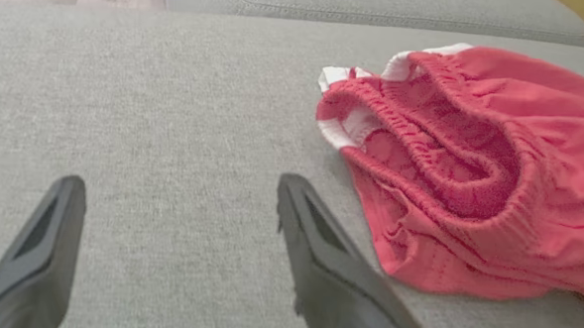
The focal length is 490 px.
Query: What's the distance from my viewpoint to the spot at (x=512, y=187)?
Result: Around 197 mm
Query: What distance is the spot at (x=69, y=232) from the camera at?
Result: Around 84 mm
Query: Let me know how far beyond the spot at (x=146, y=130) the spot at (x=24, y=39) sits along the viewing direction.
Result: Around 60 mm
